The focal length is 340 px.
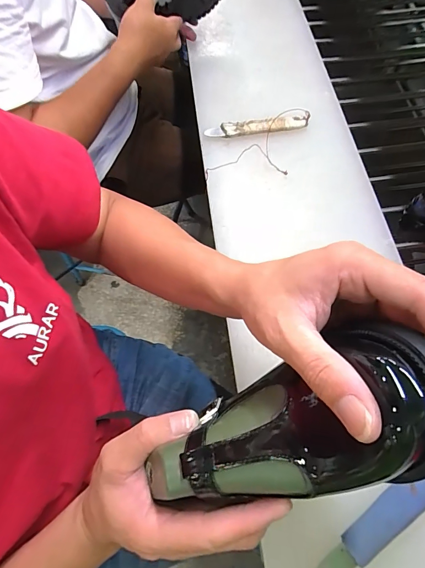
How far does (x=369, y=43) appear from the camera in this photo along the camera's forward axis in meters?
0.72

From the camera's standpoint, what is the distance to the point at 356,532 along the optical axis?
0.33 meters

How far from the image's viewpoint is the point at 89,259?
405 millimetres

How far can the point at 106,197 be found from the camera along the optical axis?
1.270 feet

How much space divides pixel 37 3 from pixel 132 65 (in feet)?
0.41

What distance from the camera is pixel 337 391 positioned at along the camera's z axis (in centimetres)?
16.2

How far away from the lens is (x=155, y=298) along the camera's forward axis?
1250 mm

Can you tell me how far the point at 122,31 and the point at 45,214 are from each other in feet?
1.08

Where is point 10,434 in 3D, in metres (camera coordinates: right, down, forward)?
(-0.149, 0.110, 0.276)

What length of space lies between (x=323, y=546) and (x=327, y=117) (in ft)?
1.84

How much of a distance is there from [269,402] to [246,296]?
70mm

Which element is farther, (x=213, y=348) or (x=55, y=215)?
(x=213, y=348)

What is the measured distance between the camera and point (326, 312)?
201 mm

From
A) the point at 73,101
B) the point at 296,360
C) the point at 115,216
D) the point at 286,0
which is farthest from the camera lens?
the point at 286,0

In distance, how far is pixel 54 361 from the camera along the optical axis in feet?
0.96

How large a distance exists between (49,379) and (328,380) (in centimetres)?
23.1

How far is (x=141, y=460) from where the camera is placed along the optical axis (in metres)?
0.26

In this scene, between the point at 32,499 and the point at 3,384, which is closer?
the point at 3,384

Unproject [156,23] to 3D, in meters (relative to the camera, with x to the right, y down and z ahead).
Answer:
(-0.080, -0.379, 0.479)

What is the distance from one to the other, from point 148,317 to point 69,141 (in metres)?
0.91

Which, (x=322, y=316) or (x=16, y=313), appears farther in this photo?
(x=16, y=313)

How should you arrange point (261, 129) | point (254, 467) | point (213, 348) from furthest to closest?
point (213, 348) > point (261, 129) > point (254, 467)

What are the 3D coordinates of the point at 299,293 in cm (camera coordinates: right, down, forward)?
(5.3, 0.5, 20.4)
